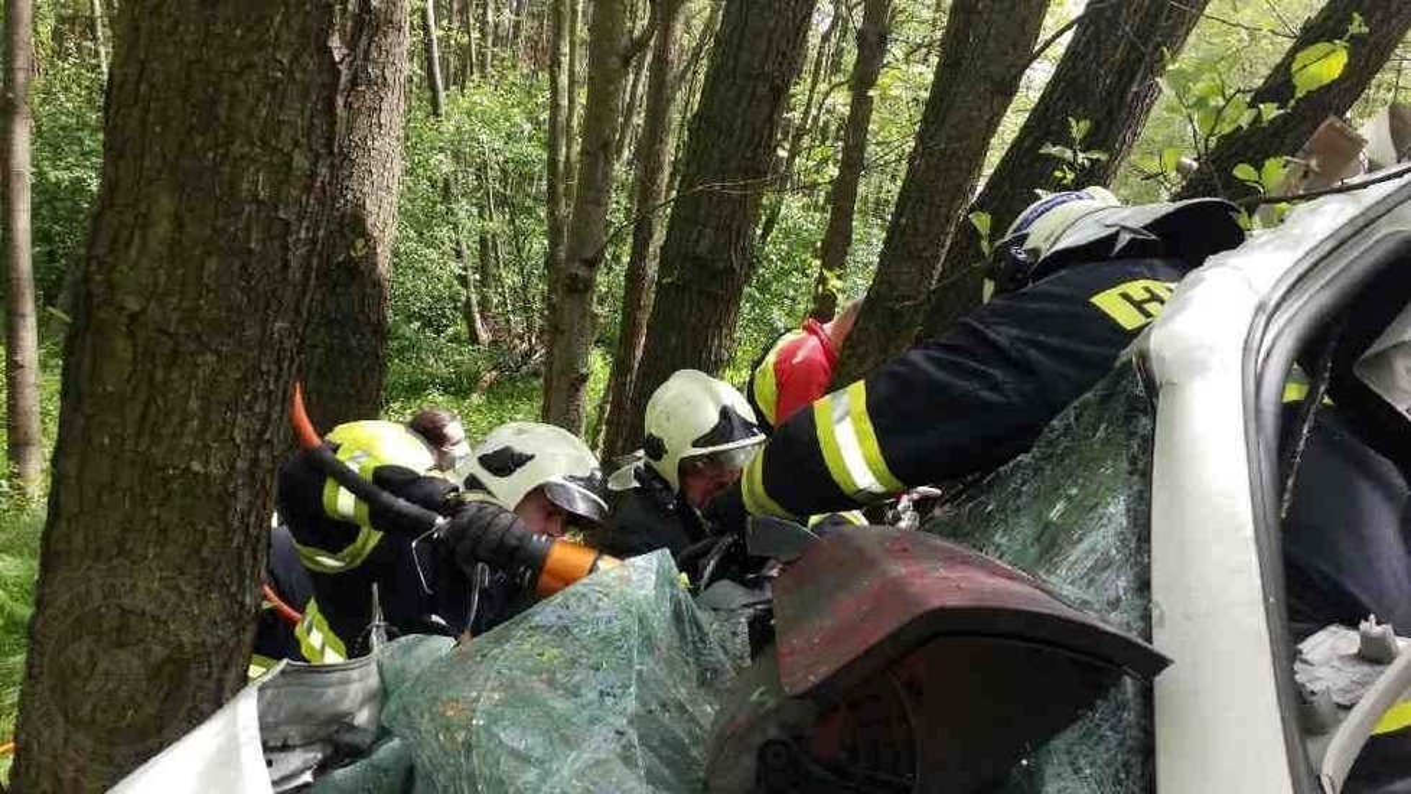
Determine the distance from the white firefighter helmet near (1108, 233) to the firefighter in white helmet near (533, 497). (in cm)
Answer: 126.2cm
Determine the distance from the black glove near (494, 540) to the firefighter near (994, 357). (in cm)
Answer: 84.2cm
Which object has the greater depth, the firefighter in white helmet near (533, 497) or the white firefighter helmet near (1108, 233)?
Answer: the firefighter in white helmet
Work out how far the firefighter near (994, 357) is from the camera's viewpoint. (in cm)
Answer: 184.0cm
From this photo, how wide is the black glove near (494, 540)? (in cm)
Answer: 11.6cm
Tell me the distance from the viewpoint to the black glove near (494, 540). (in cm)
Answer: 213.9cm
